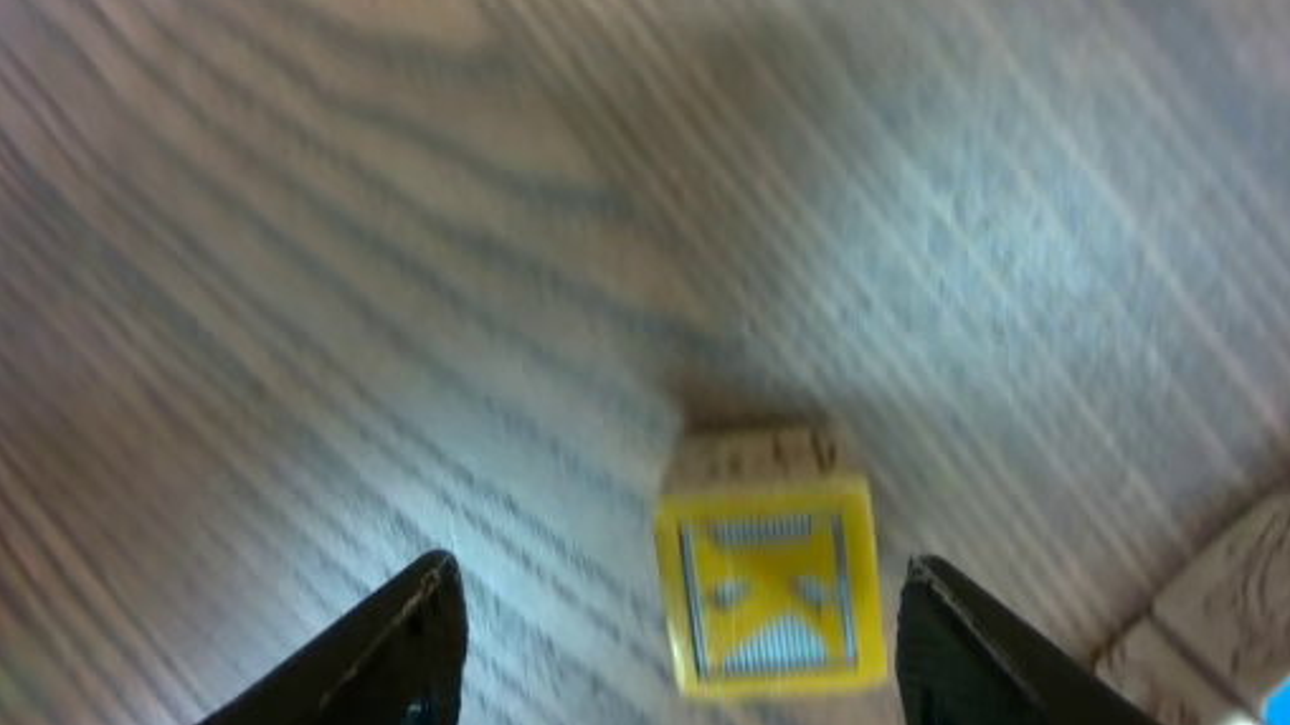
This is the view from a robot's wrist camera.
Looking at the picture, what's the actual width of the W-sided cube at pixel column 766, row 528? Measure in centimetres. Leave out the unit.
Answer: 2.9
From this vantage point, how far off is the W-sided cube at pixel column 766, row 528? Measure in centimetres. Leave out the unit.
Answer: 11.4
